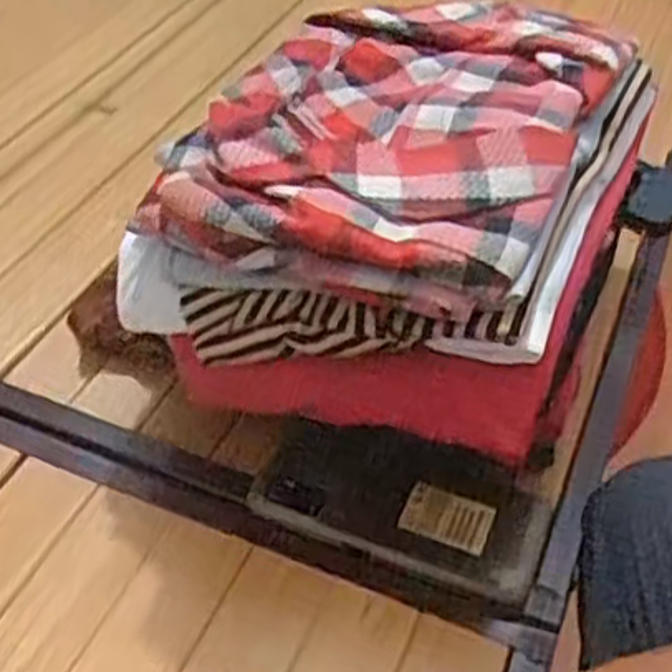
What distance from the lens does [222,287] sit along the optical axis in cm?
51.6

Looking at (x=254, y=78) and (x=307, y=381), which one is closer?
(x=307, y=381)

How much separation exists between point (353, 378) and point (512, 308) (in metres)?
0.087

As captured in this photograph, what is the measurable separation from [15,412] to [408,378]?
267 millimetres

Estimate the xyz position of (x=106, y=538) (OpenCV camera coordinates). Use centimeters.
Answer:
(-12.6, 11.1, 56.2)

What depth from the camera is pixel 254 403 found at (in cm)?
52.9

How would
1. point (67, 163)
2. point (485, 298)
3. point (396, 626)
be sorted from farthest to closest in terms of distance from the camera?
point (67, 163), point (396, 626), point (485, 298)

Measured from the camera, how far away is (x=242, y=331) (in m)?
0.510

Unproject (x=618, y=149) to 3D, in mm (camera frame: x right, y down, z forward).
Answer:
(168, -111, 587)

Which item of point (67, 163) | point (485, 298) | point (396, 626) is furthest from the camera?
point (67, 163)

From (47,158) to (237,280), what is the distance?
362mm

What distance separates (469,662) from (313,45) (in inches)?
14.37

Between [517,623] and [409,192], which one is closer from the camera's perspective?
[409,192]

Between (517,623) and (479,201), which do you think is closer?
(479,201)

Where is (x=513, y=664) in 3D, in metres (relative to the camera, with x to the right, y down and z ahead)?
(0.092, 0.170, 0.525)

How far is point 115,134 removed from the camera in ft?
2.773

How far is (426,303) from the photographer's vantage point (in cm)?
46.6

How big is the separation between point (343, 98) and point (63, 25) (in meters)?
0.655

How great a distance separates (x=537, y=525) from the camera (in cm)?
56.8

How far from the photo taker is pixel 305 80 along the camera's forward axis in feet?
1.942

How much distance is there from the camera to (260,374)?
0.512 meters

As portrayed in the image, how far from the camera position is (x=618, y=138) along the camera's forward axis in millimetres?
590

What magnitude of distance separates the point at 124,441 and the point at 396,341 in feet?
0.684
